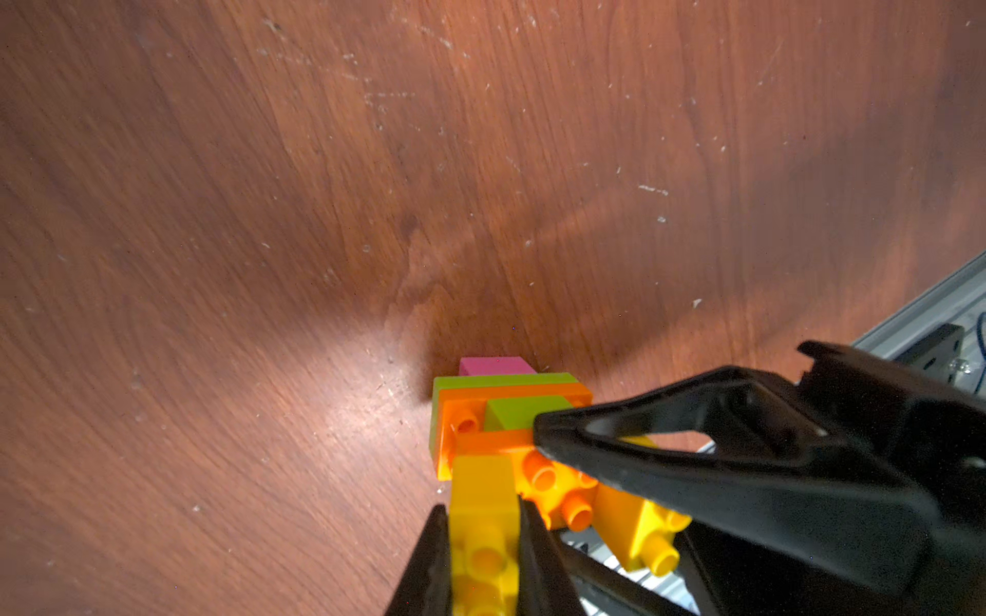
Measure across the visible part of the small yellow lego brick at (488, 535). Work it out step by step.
Physical size ≈ 1.4 cm
Edge pixels: (449, 535), (518, 535)
Size in the image = 518 - 449 = 69 px
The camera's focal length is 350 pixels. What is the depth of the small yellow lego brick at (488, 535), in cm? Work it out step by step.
Depth = focal length · physical size / size in the image = 350 · 1.4 / 69 = 7.1 cm
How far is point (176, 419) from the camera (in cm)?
13.1
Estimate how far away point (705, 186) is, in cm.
18.0
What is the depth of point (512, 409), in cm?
11.9
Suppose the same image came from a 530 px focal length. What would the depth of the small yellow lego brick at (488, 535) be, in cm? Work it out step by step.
Depth = focal length · physical size / size in the image = 530 · 1.4 / 69 = 10.8 cm
